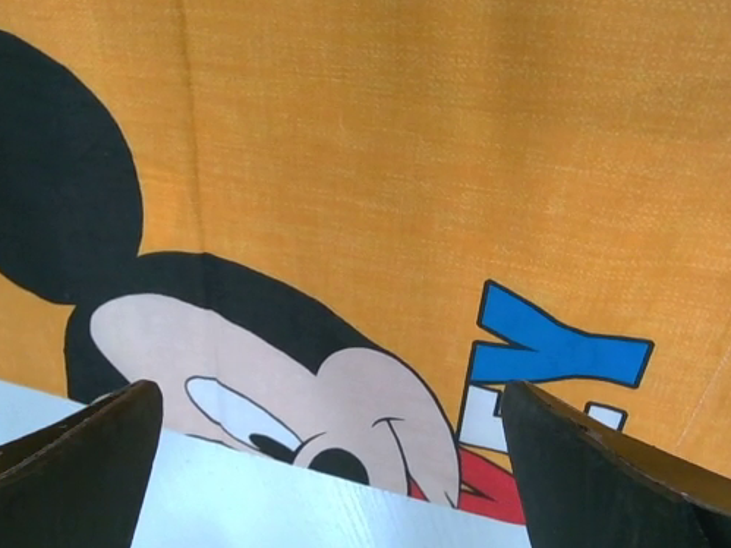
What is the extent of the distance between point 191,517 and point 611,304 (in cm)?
32.9

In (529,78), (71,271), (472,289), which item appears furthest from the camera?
(71,271)

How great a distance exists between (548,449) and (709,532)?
5.0 centimetres

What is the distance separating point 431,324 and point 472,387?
0.131ft

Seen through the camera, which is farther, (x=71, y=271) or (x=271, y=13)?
(x=71, y=271)

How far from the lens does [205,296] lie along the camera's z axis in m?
0.297

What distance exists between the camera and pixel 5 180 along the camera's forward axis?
296 mm

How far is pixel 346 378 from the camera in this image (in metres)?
0.298

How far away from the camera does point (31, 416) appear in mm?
398

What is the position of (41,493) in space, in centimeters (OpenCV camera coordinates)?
(-5.1, 3.4, 8.5)

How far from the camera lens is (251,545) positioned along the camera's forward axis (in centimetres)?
40.5

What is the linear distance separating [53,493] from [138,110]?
0.669ft

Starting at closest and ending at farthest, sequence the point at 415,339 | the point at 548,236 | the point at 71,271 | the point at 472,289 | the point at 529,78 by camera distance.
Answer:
the point at 529,78
the point at 548,236
the point at 472,289
the point at 415,339
the point at 71,271

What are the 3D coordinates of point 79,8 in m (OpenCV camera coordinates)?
(-0.119, -0.110, 0.239)

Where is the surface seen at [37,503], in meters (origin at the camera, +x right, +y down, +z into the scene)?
(-0.050, 0.035, 0.084)

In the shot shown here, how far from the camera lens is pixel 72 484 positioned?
0.313 feet

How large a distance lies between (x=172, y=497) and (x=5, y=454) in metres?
0.348

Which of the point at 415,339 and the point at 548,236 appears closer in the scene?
the point at 548,236

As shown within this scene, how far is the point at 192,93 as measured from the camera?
0.798 feet

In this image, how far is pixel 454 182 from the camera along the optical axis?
23.2 cm

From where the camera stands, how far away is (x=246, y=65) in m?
0.231

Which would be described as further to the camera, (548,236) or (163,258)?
(163,258)

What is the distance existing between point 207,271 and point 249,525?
205mm
